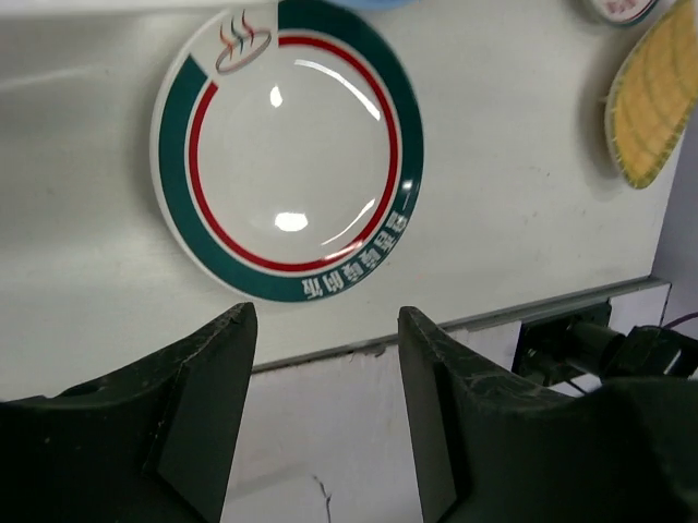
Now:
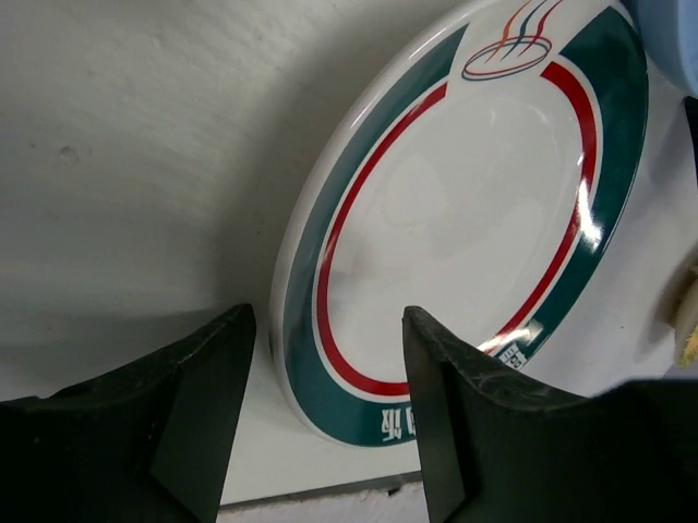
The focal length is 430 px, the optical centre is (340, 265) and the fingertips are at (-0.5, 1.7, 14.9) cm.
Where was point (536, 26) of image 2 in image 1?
[243, 28]
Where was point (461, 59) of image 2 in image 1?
[209, 67]
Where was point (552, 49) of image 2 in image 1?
[271, 30]
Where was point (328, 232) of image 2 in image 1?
[195, 202]
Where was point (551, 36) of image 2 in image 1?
[261, 26]
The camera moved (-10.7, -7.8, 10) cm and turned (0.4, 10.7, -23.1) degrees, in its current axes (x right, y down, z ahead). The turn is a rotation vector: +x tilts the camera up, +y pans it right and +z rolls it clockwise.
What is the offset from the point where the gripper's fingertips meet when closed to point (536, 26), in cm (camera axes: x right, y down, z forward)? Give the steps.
Same point in image 1: (243, 28)
Lens distortion: small
Corrected for the turn = (243, 28) rotated by (-0.4, -10.7, 23.1) degrees = (264, -13)
Shift in x = 264 - 536 = -272 px
Pixels from centre = 264 - 340 = -76 px
Depth = (focal length · move right - pixels from centre · move ahead) / shift = (430 · (-10.7) - (-76) · 10) / (-272) = (-4601 - (-760)) / (-272) = -3841 / (-272) = 14.1 cm
Right of the camera ≈ 6.5 cm
Down from the camera ≈ -8.0 cm
Offset = (right, down, depth) - fingertips = (6.5, -8.0, 14.1) - (-0.5, 1.7, 14.9) = (7.0, -9.7, -0.8) cm
Between the fingers? no
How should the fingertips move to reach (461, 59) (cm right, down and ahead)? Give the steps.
Same point in image 1: (209, 67)
Lens distortion: small
Corrected for the turn = (209, 67) rotated by (-0.4, -10.7, 23.1) degrees = (214, 5)
Shift in x = 214 - 461 = -247 px
Pixels from centre = 214 - 340 = -126 px
Depth = (focal length · move right - pixels from centre · move ahead) / shift = (430 · (-10.7) - (-126) · 10) / (-247) = (-4601 - (-1260)) / (-247) = -3341 / (-247) = 13.5 cm
Right of the camera = (x - centre x) · depth / focal length = (461 - 340) · 13.5 / 430 = 3.8 cm
Down from the camera = (y - centre y) · depth / focal length = (59 - 265) · 13.5 / 430 = -6.5 cm
Offset = (right, down, depth) - fingertips = (3.8, -6.5, 13.5) - (-0.5, 1.7, 14.9) = (4.3, -8.2, -1.4) cm
Between the fingers? no
